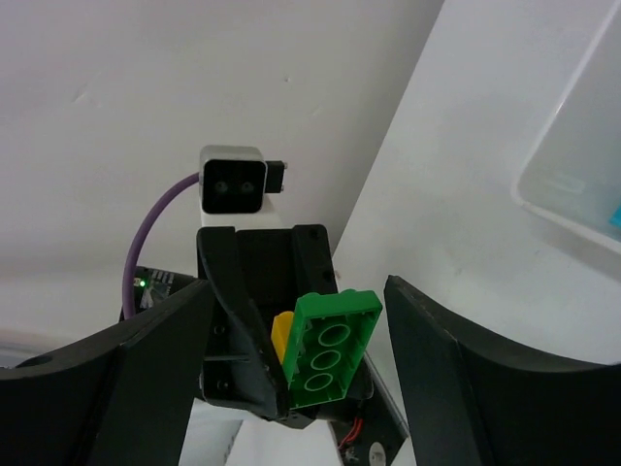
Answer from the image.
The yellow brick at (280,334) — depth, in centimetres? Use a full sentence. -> Looking through the camera, the yellow brick at (280,334) is about 16.7 centimetres away.
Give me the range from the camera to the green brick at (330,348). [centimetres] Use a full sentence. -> Along the camera's viewing axis, the green brick at (330,348) is 15.3 centimetres out.
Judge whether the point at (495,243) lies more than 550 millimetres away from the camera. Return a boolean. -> False
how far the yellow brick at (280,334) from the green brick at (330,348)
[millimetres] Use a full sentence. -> A straight line from the yellow brick at (280,334) to the green brick at (330,348) would be 25 millimetres long.
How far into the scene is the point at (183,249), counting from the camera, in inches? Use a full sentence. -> The point at (183,249) appears at a camera distance of 26.5 inches.
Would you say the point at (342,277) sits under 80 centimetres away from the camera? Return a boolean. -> True
